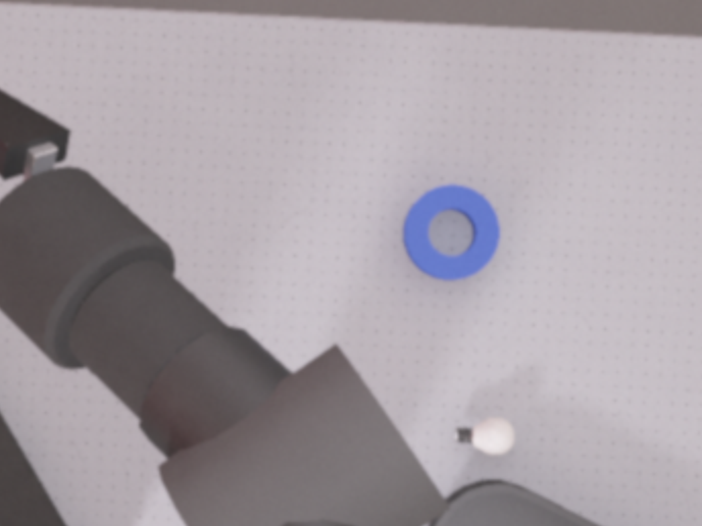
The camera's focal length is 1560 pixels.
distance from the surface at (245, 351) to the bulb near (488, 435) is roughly 42 cm
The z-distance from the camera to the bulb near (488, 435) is 105 cm.
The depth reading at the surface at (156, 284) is 68 cm.
